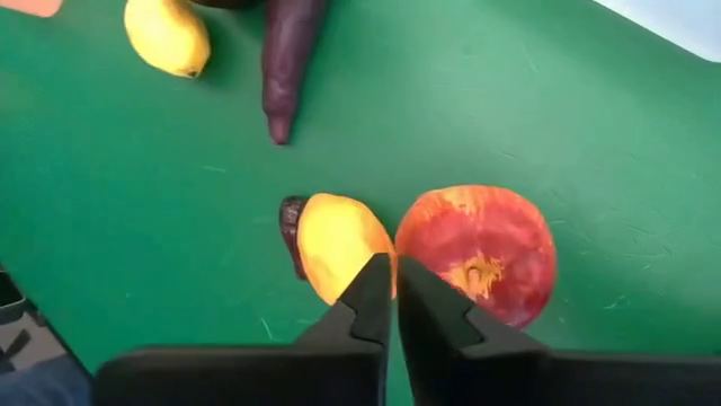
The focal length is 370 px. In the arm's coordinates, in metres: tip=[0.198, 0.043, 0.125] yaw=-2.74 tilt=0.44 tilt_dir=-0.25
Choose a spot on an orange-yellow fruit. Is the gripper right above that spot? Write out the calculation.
Orange-yellow fruit: pixel (336, 239)
Spot straight below the gripper: (429, 237)
Offset right in the picture ~ -0.056 m
Offset up in the picture ~ -0.010 m
Picture right, in the arm's axes = (cos(yaw), sin(yaw)) = (cos(-2.74), sin(-2.74)) = (-0.920, -0.391)
Picture up, in the arm's axes = (-sin(yaw), cos(yaw)) = (0.391, -0.920)
Move = offset right * picture right + offset up * picture up = -0.056 * (-0.920, -0.391) + (-0.010) * (0.391, -0.920) = (0.048, 0.031) m
New position = tip + move = (0.198, 0.043) + (0.048, 0.031) = (0.246, 0.074) m
Distance to move = sqrt(0.048**2 + 0.031**2) = 0.057 m
Lined up (within 0.02 m)? 0.057 >= 0.02, so no
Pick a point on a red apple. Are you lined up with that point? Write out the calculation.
Red apple: pixel (482, 248)
Spot straight below the gripper: (429, 237)
Offset right in the picture ~ 0.023 m
Offset up in the picture ~ -0.003 m
Picture right, in the arm's axes = (cos(yaw), sin(yaw)) = (cos(-2.74), sin(-2.74)) = (-0.920, -0.391)
Picture up, in the arm's axes = (-sin(yaw), cos(yaw)) = (0.391, -0.920)
Move = offset right * picture right + offset up * picture up = 0.023 * (-0.920, -0.391) + (-0.003) * (0.391, -0.920) = (-0.022, -0.006) m
New position = tip + move = (0.198, 0.043) + (-0.022, -0.006) = (0.176, 0.037) m
Distance to move = sqrt((-0.022)**2 + (-0.006)**2) = 0.023 m
Lined up (within 0.02 m)? 0.023 >= 0.02, so no
